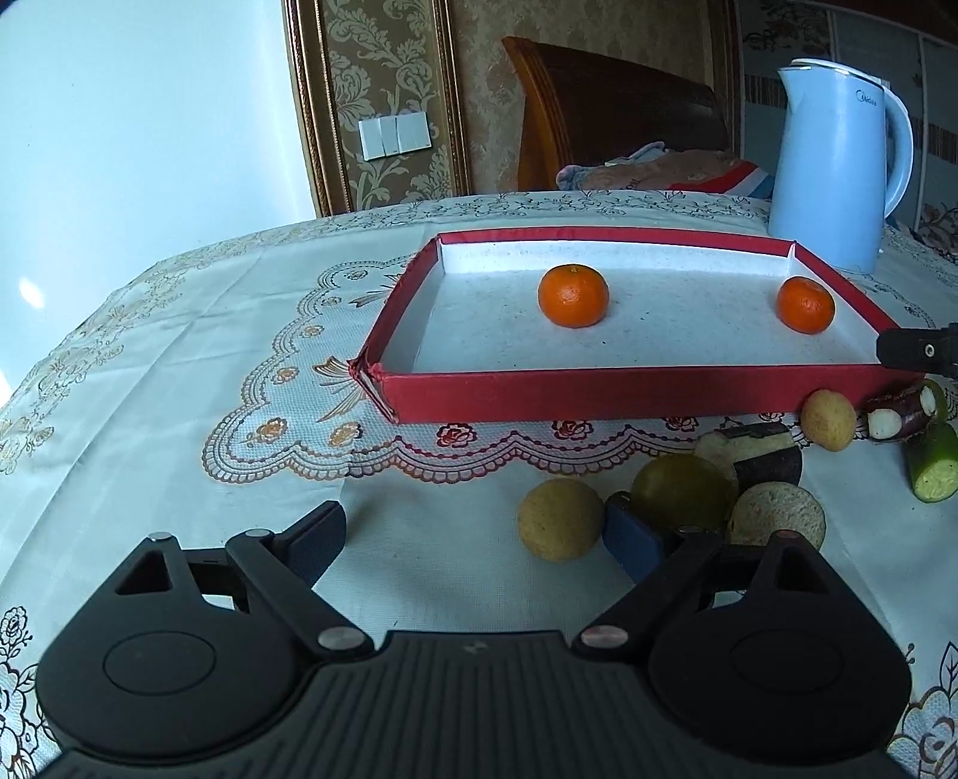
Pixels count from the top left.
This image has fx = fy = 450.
Q1. If a cover slid in from the right edge of the image, would the pale blue kettle be hidden after or before the small tan round fruit at (x=560, y=515)?
A1. Before

Q2. Which side should I shove the pale blue kettle from, left or right, so it slides out of the frame across the more distant side edge?
A2. Right

Q3. Starting at the camera, which would the arm touch after the shorter straight move, the small tan round fruit at (x=560, y=515) or the pale blue kettle?
A3. The small tan round fruit

Q4. If you faced the camera, which of your ears, right or left, would be farther from the red-rimmed shallow tray at (x=690, y=339)?
A4. Right

